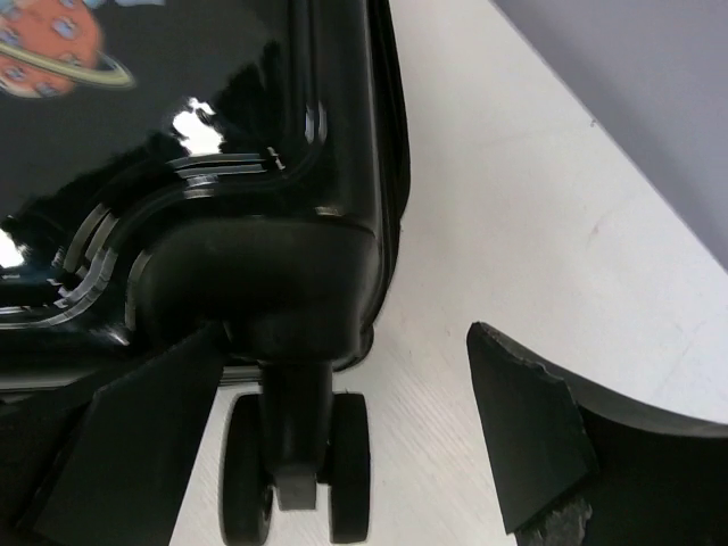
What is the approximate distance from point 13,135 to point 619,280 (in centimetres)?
39.6

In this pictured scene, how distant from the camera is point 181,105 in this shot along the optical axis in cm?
13.6

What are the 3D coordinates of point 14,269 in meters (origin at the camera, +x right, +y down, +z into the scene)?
(-0.106, -0.003, 0.133)

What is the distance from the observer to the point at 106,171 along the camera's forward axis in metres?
0.134

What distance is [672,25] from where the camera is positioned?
0.291 metres

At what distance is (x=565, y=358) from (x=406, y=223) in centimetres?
16.8

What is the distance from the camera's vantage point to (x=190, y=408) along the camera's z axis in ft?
0.394

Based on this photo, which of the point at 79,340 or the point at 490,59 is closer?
the point at 79,340

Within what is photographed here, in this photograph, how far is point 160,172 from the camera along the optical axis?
13.4cm

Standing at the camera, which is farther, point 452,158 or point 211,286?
point 452,158

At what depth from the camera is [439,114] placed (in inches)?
15.01

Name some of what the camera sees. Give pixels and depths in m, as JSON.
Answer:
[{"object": "twin caster wheel", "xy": [296, 466], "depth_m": 0.133}]

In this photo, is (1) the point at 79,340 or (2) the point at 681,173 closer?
(1) the point at 79,340

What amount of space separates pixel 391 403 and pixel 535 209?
0.651ft

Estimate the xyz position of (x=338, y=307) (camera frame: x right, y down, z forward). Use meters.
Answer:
(-0.008, 0.008, 0.132)

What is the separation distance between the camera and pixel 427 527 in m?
0.335

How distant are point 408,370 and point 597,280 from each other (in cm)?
17.3

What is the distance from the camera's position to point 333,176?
13.2 centimetres
